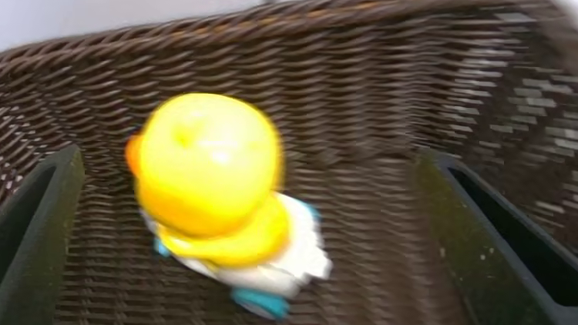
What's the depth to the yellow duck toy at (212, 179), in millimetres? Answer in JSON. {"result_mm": 164}
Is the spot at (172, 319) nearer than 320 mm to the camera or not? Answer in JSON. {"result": true}
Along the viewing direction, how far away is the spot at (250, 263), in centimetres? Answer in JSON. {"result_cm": 21.2}
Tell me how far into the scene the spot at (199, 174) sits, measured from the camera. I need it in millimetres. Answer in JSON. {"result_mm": 163}
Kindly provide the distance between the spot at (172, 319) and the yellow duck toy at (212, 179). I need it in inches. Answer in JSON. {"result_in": 4.9}
